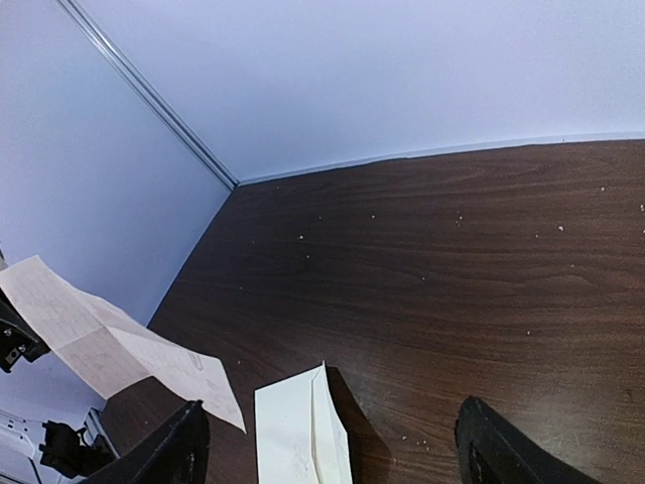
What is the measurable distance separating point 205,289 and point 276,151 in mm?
350

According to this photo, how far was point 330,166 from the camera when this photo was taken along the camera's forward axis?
0.703m

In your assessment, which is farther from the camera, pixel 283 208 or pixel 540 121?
pixel 283 208

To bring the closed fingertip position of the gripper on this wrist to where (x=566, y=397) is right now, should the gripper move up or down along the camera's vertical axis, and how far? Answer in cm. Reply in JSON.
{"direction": "down", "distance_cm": 8.8}

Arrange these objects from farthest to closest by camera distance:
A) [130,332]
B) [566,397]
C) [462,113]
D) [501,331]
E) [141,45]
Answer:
[141,45]
[462,113]
[501,331]
[566,397]
[130,332]

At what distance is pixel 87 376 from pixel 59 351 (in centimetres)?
2.9

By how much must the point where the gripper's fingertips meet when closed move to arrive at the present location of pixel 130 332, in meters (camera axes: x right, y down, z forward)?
(-0.131, 0.006, 0.103)

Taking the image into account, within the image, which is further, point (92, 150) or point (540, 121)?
point (92, 150)

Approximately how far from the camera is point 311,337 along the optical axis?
0.444 m

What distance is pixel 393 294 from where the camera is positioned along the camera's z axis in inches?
16.45

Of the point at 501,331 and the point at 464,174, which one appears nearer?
the point at 501,331

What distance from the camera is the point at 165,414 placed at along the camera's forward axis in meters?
0.491

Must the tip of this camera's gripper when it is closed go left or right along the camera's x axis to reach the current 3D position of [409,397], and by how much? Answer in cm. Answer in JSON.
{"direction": "right", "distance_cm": 8.4}

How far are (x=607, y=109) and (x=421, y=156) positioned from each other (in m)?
0.323

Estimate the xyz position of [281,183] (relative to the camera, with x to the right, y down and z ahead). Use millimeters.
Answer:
(-104, -130, 769)

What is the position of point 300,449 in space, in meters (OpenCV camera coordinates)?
(-0.030, 0.238, 0.339)

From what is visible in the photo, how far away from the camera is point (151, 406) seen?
0.522m

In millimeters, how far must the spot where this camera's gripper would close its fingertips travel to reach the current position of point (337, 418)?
290

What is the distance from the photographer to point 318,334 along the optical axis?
440mm

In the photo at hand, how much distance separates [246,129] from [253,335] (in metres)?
0.476

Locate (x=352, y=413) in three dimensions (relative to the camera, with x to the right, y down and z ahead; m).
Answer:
(0.028, 0.191, 0.343)

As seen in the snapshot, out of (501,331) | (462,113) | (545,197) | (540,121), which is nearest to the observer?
(501,331)

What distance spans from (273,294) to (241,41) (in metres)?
0.458

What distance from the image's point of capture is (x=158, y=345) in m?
0.188

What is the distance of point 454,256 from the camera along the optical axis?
40.4 centimetres

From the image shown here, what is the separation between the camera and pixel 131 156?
28.96 inches

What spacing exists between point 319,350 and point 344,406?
8.8 cm
